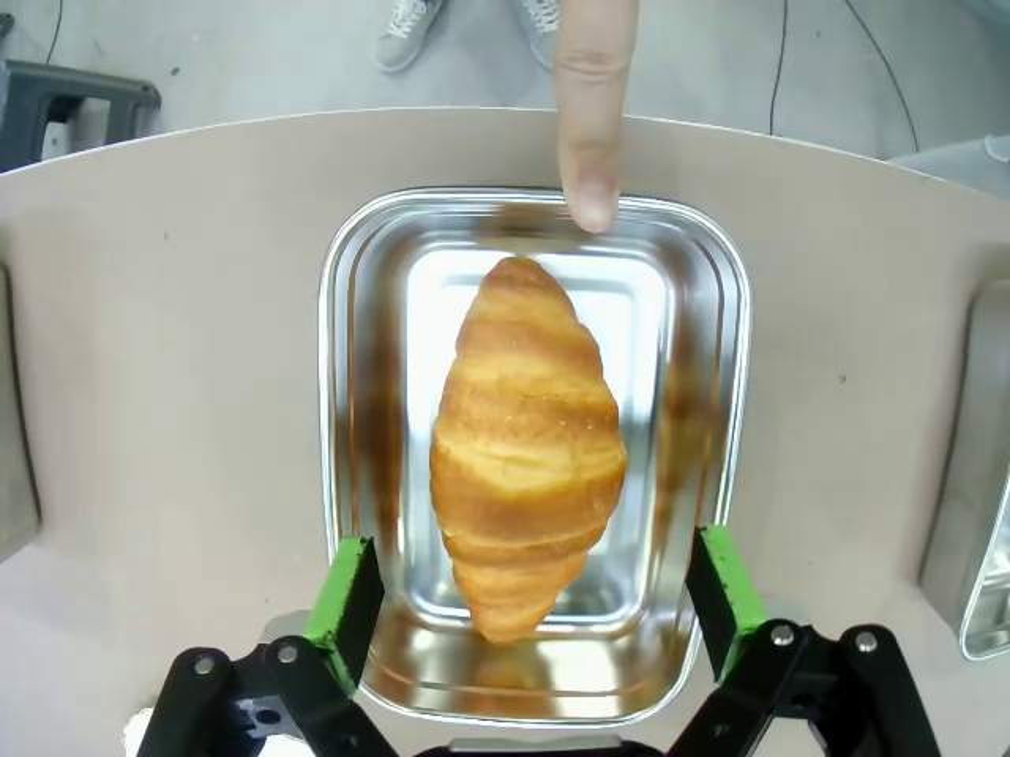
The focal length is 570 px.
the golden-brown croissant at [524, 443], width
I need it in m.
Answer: 0.066 metres.
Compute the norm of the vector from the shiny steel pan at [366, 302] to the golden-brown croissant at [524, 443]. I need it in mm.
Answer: 70 millimetres.
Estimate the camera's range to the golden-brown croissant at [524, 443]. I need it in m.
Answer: 0.179 metres.
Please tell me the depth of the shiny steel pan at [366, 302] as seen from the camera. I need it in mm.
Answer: 184 millimetres.
